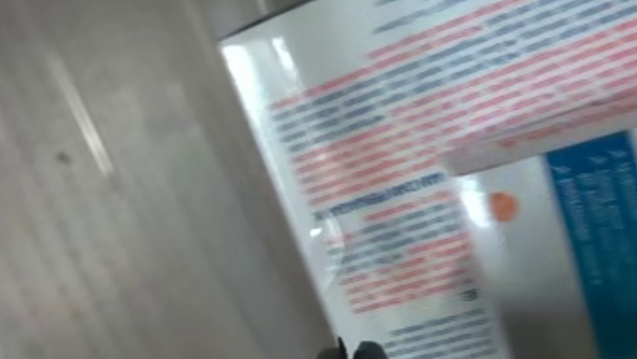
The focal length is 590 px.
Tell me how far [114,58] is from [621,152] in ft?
0.428

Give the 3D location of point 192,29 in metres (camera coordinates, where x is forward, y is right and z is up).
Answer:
(0.158, -0.033, 0.040)

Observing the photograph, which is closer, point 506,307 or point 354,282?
point 506,307

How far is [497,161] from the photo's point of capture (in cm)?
9.7

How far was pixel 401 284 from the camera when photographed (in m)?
0.128

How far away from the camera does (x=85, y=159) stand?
0.564 ft

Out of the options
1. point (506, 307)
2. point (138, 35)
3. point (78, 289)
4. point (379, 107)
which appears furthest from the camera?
point (78, 289)

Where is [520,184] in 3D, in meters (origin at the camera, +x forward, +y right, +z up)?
(0.093, 0.033, -0.001)

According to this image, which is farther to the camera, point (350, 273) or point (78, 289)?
point (78, 289)

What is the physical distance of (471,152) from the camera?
11.3cm

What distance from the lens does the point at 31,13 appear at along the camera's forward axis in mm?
165

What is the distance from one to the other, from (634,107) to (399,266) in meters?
0.056

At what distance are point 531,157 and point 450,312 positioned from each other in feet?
0.158

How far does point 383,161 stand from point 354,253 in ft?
0.072

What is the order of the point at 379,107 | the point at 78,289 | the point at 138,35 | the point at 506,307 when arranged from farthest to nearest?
the point at 78,289 → the point at 138,35 → the point at 379,107 → the point at 506,307

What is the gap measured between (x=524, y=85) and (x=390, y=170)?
32mm

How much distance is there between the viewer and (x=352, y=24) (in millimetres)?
118

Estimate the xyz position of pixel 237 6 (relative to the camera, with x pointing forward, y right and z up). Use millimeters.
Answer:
(154, -21, 45)

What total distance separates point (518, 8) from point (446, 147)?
0.030m

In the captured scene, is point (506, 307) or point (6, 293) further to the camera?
point (6, 293)

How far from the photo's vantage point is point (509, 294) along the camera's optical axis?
9.8 cm

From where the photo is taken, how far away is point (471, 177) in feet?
0.311

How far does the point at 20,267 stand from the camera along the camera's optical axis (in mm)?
184
